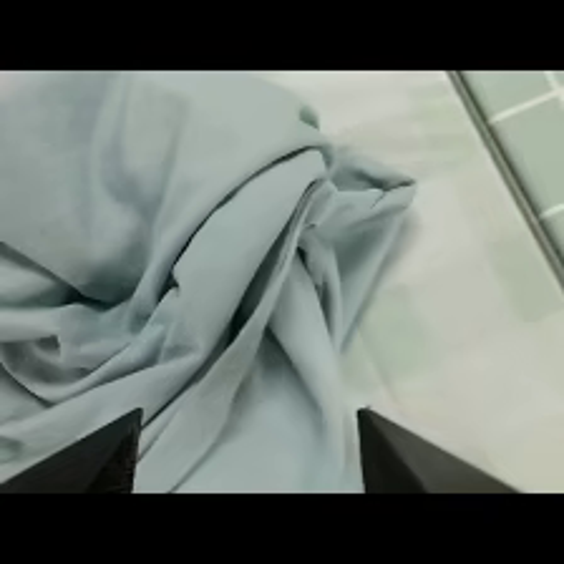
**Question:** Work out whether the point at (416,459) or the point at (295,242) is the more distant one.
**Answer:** I'd go with the point at (295,242).

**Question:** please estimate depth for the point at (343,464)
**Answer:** It's roughly 11.5 inches from the lens.

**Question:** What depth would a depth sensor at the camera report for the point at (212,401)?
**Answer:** About 11.9 inches from the camera.

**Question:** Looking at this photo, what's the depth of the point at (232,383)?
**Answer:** The camera is 11.9 inches from the point at (232,383).

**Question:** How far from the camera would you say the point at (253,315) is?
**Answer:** Looks like 11.8 inches.

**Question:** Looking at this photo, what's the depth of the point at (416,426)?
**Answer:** I'd say 12.1 inches.

